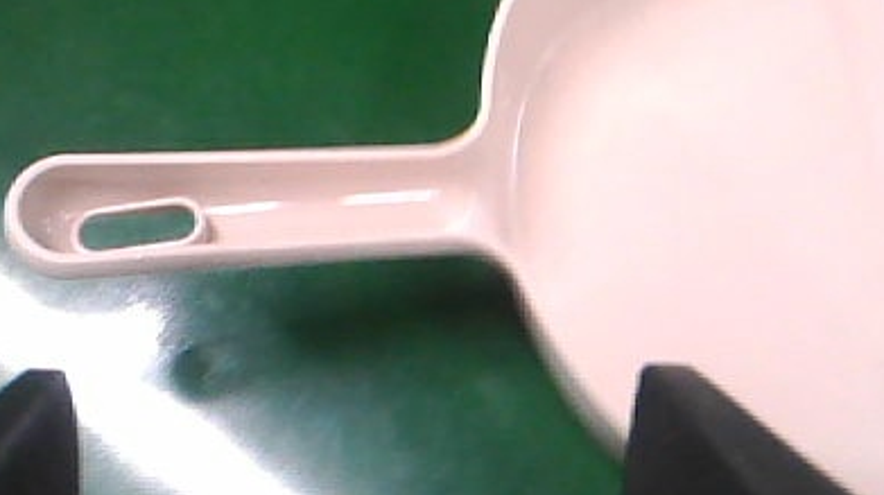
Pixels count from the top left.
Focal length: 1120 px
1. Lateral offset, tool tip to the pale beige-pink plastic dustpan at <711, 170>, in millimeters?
right by 120
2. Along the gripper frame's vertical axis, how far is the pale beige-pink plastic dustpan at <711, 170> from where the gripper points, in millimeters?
down by 67
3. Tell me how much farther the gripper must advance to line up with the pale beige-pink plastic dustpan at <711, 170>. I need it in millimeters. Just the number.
241
